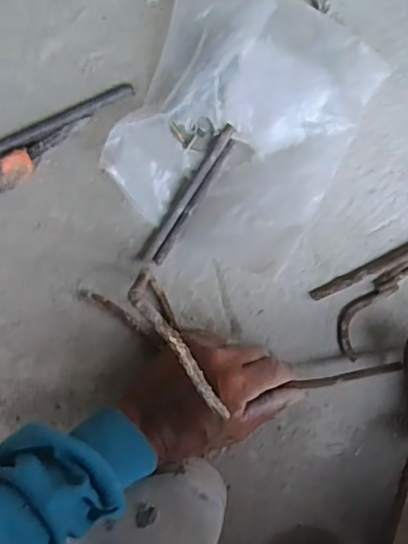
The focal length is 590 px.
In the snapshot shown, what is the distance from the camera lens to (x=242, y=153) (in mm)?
456

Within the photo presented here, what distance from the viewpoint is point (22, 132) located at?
17.31 inches

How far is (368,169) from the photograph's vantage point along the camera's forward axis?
0.473 m

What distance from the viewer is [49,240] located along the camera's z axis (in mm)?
451

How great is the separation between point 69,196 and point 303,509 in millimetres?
311

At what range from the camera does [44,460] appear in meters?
0.356

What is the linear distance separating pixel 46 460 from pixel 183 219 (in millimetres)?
199

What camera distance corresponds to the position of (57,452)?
1.173 feet

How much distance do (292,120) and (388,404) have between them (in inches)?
9.48

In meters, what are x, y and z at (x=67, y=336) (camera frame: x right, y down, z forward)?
(-0.104, 0.050, 0.452)

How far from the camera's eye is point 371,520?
0.479m

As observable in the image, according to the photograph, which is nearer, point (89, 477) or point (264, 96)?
point (89, 477)

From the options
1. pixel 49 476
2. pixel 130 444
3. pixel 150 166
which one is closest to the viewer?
pixel 49 476

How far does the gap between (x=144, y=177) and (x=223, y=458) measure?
0.745 ft

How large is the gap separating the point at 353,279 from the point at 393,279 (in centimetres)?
3.3

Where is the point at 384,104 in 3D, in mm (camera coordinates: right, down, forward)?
(142, -131, 467)

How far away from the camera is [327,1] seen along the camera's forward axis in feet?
1.529

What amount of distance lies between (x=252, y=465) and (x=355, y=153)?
264mm

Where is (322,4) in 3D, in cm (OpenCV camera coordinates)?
(9.2, -20.5, 46.4)

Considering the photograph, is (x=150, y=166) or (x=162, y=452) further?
(x=150, y=166)

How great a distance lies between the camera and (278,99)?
1.486 feet

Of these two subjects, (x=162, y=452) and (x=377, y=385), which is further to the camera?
(x=377, y=385)

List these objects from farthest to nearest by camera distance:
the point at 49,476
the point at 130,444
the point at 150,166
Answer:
1. the point at 150,166
2. the point at 130,444
3. the point at 49,476
